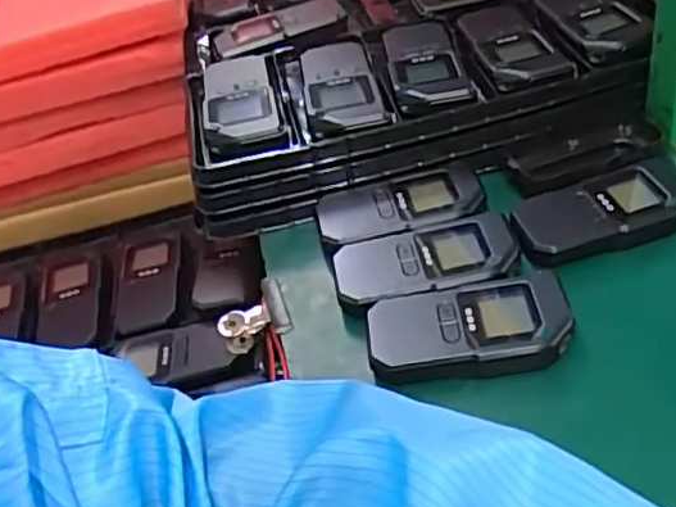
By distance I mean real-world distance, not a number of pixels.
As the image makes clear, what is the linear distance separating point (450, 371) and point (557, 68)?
24.7 cm

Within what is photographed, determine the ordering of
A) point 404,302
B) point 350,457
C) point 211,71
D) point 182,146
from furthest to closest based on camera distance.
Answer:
point 182,146 > point 211,71 > point 404,302 > point 350,457

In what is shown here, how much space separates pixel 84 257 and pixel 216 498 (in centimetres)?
40.5

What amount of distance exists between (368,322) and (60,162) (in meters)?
0.401

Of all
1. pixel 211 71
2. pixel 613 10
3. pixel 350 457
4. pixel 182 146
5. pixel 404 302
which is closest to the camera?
pixel 350 457

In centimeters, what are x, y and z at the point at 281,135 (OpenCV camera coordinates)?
(-3.9, -8.3, 52.2)

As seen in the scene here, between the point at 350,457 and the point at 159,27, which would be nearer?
the point at 350,457

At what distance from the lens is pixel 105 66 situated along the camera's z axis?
64.7 centimetres

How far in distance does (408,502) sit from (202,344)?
0.341 meters

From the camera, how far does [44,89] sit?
2.146 feet

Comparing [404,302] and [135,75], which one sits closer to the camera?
[404,302]

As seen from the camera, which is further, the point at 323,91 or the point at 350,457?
the point at 323,91

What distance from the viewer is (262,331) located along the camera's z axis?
1.577ft

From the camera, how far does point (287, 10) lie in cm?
63.6

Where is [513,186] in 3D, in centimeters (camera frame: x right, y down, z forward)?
(12.6, -4.8, 52.3)

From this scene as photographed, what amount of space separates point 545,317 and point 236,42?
38.1cm

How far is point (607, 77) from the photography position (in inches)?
20.53

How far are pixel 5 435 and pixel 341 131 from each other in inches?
12.51

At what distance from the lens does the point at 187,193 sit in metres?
0.686

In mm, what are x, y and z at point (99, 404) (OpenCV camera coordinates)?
(-99, 63, 317)

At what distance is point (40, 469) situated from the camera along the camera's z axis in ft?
0.901

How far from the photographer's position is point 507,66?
0.525 m

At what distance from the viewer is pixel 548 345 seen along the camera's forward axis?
39.8cm
